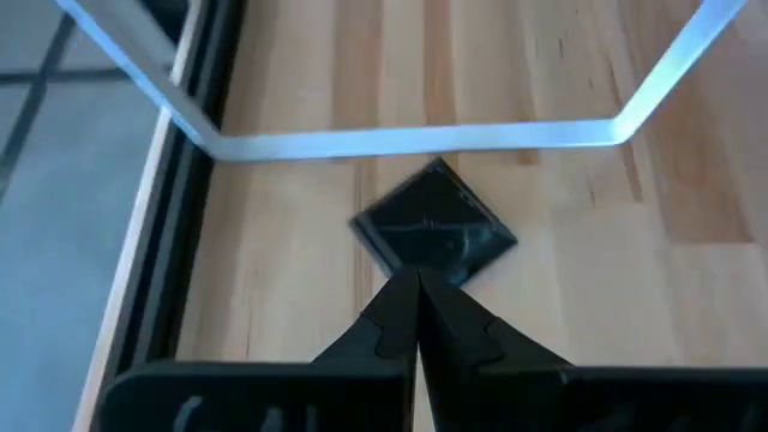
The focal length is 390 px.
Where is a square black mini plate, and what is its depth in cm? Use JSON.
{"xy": [427, 227], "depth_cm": 17.9}
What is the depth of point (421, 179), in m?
0.190
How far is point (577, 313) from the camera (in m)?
0.162
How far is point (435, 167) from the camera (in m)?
0.193
